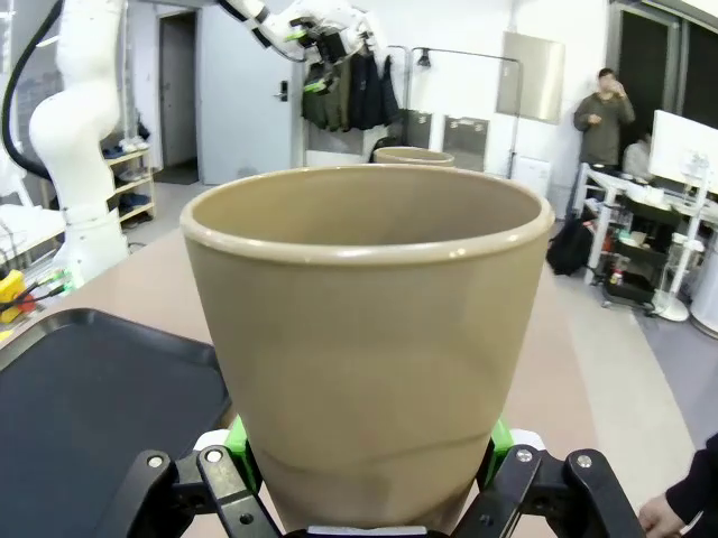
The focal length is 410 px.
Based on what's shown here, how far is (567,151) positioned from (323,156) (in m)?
2.43

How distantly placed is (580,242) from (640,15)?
8.287 ft

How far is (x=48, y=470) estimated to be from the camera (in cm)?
20.6

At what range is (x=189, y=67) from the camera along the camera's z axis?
4.55m

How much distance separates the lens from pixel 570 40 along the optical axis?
289.8 centimetres

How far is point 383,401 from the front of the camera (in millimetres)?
67

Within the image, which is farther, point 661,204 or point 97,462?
point 661,204

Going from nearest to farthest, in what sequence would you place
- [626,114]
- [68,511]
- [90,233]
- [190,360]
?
[68,511] < [190,360] < [90,233] < [626,114]

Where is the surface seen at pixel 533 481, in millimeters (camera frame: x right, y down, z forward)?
(42, 49, 85)

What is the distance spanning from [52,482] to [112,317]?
7.88 inches

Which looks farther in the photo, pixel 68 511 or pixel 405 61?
pixel 405 61

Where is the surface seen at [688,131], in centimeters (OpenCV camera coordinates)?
(199.1, -91.4, 175.9)

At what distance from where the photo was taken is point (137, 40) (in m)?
3.64

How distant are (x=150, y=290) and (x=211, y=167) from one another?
4128 mm

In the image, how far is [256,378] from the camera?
71 millimetres

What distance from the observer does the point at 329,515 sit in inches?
3.45

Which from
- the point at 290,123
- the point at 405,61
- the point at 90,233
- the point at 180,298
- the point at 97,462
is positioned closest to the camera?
the point at 97,462

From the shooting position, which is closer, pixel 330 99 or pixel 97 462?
pixel 97 462

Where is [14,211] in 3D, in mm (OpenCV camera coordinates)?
(-1113, -228, 947)

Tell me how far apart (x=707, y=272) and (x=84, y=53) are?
3.06 meters

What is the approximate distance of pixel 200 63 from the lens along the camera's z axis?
142.22 inches

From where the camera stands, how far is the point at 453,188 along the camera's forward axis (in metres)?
0.11

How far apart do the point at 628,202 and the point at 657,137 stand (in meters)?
0.48
